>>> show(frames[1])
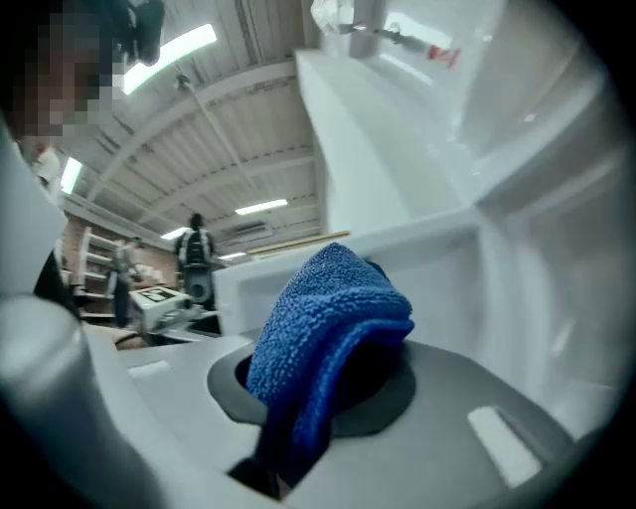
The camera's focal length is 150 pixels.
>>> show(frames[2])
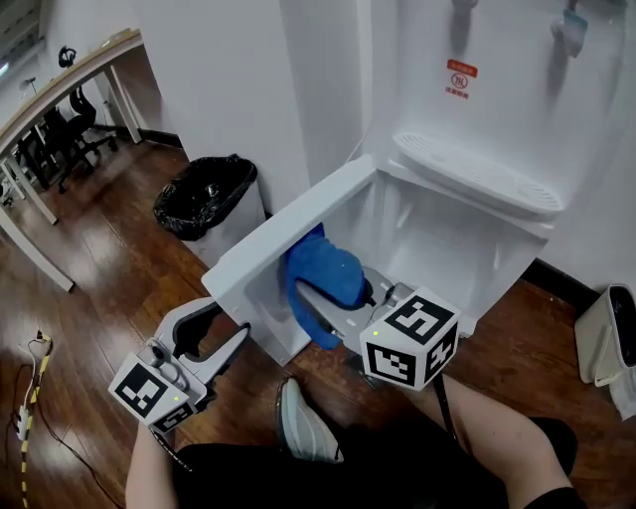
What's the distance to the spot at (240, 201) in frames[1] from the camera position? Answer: About 3.07 m.
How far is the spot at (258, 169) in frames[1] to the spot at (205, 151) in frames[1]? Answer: The distance is about 0.95 m.
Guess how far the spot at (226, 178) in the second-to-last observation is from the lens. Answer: Somewhere near 2.28 m.
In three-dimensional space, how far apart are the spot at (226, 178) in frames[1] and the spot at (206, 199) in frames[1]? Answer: My estimate is 0.78 m.
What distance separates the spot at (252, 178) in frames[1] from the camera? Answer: Somewhere near 2.55 m.
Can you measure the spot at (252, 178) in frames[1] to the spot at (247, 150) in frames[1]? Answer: The distance is about 0.53 m.
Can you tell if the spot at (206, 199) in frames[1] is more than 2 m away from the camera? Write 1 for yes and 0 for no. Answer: 1
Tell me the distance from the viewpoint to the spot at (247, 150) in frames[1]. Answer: Roughly 2.14 m from the viewpoint.
